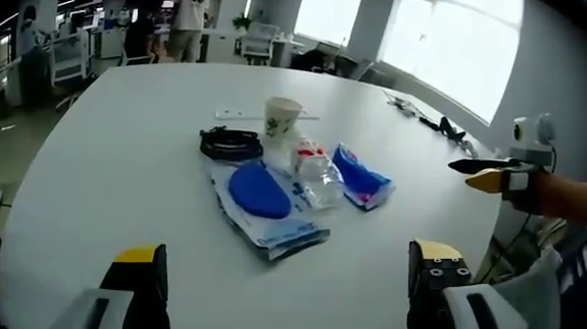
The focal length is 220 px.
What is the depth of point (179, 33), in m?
2.026
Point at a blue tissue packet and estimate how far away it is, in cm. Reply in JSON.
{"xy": [368, 188], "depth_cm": 35.7}
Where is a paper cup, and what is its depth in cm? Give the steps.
Position in the image: (282, 111)
Opposite edges: (266, 118), (295, 120)
Apparent size = sqrt((295 - 266)**2 + (120 - 118)**2) = 29 px
True size ~ 5.8 cm
Distance = focal length * true size / apparent size = 220 * 5.8 / 29 = 44.0 cm
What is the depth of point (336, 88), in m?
1.018
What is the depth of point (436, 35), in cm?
175.3
